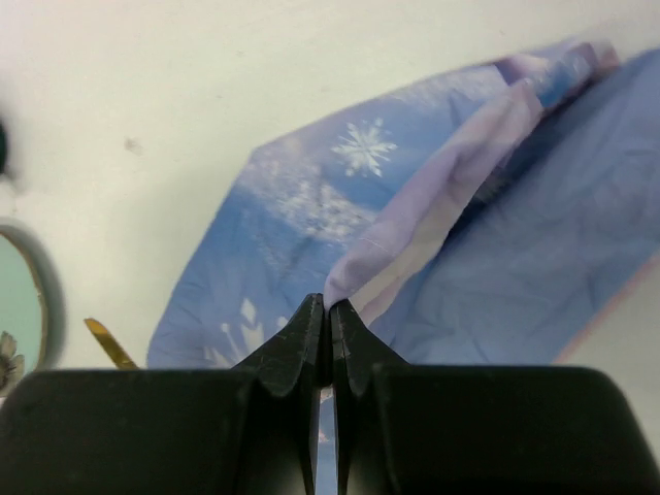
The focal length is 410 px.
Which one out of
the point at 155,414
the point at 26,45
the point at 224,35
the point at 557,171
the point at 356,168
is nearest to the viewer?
the point at 155,414

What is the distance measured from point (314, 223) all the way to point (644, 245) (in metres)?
0.204

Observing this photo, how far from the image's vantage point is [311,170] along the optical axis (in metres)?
0.303

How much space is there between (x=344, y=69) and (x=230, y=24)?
113 mm

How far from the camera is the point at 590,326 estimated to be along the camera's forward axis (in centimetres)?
24.9

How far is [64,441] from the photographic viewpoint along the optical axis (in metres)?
0.031

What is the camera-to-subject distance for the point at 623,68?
0.228 metres

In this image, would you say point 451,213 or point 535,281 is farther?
point 535,281

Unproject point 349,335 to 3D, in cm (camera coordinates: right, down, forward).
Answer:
(0.6, 2.2, 10.0)

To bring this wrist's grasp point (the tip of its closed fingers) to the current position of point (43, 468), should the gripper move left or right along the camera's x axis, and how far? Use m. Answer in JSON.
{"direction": "left", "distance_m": 0.021}

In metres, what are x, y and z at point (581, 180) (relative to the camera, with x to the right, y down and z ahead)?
(0.150, -0.038, 0.237)

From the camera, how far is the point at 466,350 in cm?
27.3

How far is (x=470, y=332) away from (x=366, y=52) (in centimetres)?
20.9

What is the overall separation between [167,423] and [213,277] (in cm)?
32.6

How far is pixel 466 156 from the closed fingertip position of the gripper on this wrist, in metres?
0.110

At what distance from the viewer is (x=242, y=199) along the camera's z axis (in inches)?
12.97

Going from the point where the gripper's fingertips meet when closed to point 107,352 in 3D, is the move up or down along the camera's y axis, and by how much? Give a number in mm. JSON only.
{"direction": "down", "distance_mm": 88}

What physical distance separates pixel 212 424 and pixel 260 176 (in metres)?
0.303

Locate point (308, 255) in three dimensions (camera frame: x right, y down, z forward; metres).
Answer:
(-0.013, 0.007, 0.298)

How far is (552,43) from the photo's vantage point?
0.806 feet

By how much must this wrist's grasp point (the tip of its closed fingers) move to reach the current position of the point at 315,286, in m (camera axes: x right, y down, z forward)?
(-0.008, 0.008, 0.147)

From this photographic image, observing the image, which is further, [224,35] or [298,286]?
[224,35]

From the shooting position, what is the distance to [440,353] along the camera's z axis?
0.279 m

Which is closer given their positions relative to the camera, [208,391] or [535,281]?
[208,391]

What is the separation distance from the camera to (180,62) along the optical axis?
1.161 ft

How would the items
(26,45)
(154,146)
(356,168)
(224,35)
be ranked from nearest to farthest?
(356,168)
(224,35)
(154,146)
(26,45)

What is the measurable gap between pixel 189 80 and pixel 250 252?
6.37 inches
